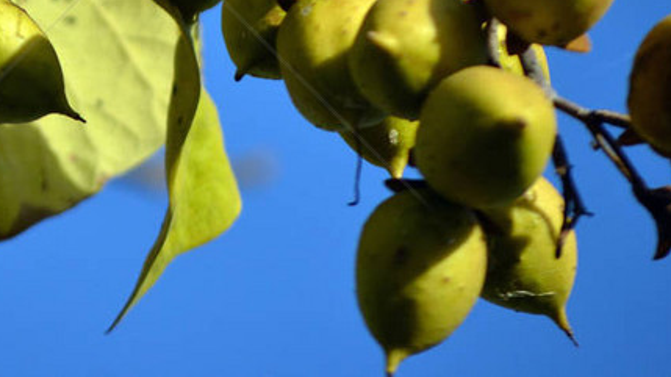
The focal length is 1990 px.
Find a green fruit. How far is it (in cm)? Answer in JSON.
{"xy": [418, 271], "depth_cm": 37.8}
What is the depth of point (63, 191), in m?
0.554
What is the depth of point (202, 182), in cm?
47.2
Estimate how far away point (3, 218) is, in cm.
54.3
